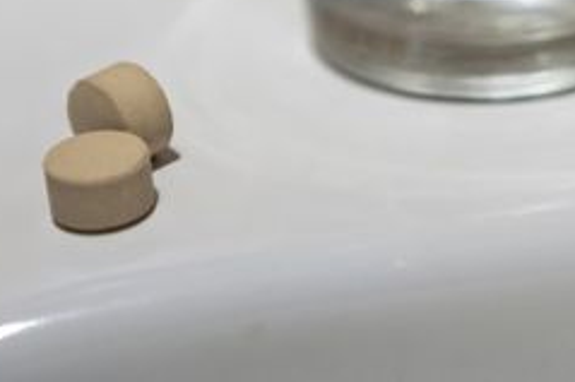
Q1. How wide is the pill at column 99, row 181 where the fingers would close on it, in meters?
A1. 0.014m

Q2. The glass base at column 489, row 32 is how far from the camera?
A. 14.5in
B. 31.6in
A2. A

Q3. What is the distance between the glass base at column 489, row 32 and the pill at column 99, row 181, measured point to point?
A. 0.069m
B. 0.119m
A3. A

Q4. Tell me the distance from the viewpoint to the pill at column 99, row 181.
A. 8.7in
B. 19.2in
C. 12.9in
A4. C

